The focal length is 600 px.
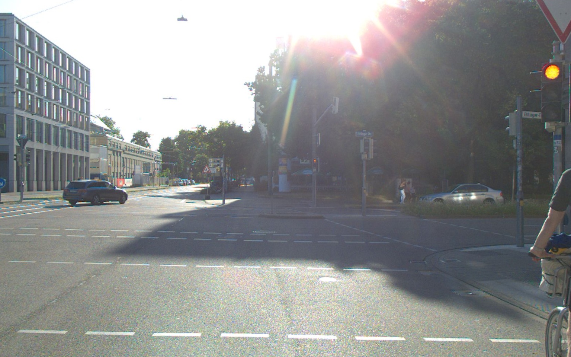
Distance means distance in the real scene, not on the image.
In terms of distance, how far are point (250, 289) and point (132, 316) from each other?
2309mm

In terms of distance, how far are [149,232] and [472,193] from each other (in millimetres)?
21098

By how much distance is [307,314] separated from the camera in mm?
7320

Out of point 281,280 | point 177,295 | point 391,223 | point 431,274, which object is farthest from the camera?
point 391,223

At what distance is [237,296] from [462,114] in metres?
39.5

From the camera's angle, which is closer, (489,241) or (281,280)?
(281,280)

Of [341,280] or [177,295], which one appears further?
[341,280]

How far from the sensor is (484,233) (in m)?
18.8

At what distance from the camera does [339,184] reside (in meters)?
72.6

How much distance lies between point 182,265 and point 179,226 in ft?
29.0

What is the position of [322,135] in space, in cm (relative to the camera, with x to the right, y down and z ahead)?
(274, -302, 4465)

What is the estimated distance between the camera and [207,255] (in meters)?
12.8

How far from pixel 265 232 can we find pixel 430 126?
26.8m

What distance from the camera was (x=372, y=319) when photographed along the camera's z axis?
7.09 m

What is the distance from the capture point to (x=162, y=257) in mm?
12390

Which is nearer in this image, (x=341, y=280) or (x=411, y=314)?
(x=411, y=314)

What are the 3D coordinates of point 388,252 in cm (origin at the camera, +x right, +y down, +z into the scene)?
(242, 166, 1418)

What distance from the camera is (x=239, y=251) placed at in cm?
1370

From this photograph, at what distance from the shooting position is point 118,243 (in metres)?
14.6

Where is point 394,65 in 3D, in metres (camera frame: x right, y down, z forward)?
(8.06, -8.01, 44.95)

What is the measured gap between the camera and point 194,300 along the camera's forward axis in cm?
801

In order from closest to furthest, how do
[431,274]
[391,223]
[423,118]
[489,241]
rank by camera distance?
[431,274]
[489,241]
[391,223]
[423,118]

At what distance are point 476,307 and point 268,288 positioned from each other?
3.00m
